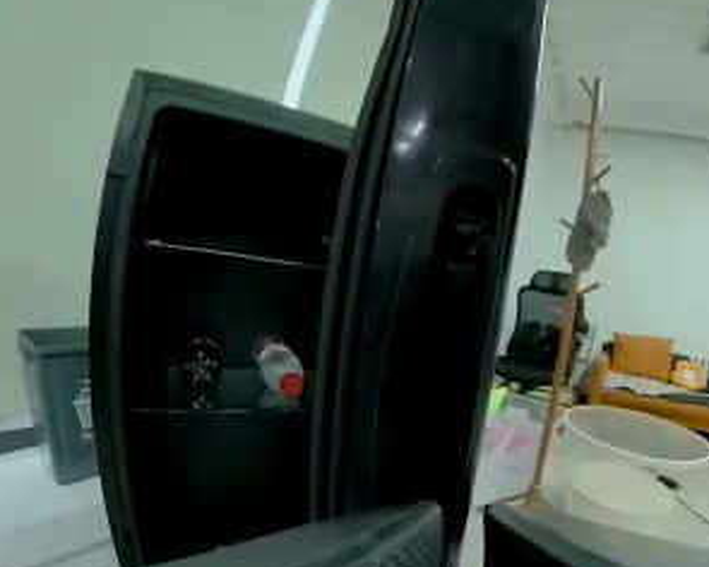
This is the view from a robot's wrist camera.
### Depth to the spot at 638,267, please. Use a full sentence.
In camera coordinates, the spot at 638,267 has a depth of 8.6 feet.

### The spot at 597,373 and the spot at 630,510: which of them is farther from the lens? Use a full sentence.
Comparing how far the spot at 597,373 and the spot at 630,510 are from the camera, the farther is the spot at 597,373.

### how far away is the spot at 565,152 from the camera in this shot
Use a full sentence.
The distance between the lens and the spot at 565,152 is 10.2 feet.

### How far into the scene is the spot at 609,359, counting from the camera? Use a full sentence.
The spot at 609,359 is at a depth of 8.4 feet.

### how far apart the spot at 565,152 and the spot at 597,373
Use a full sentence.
As the crow flies, the spot at 565,152 to the spot at 597,373 is 7.2 feet.

